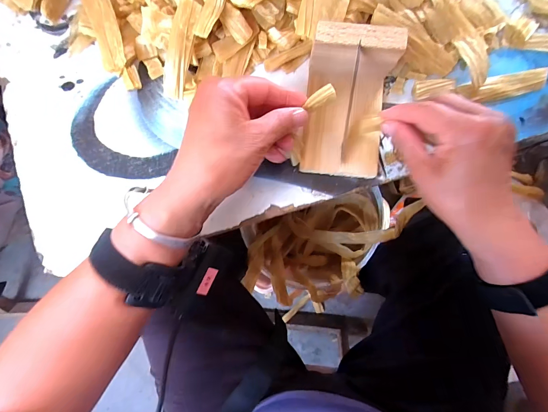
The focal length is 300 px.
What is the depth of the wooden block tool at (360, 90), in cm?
26.7
